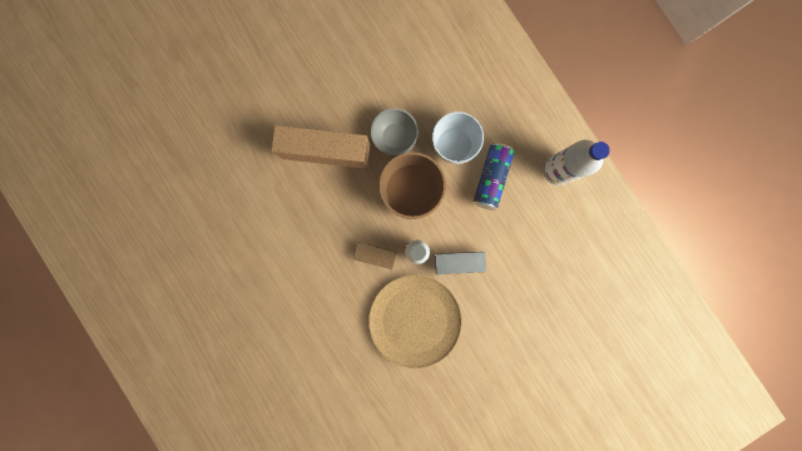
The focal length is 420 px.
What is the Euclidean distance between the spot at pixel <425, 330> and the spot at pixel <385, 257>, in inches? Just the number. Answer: 7
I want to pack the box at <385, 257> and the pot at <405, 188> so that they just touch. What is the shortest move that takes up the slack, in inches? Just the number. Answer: 3
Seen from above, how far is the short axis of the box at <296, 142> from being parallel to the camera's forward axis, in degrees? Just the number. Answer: 7
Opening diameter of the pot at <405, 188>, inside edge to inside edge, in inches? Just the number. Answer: 5
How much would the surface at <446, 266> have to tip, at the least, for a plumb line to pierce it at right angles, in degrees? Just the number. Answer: 0
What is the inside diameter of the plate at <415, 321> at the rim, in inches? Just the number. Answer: 8
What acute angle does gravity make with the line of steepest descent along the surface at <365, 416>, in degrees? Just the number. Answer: 90
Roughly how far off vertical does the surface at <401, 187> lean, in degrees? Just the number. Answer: 90
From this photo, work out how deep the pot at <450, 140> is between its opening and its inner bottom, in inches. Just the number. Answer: 3
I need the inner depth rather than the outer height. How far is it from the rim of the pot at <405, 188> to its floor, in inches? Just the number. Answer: 3
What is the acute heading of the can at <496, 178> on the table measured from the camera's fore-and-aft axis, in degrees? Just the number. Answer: 22
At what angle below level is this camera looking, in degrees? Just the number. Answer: 88
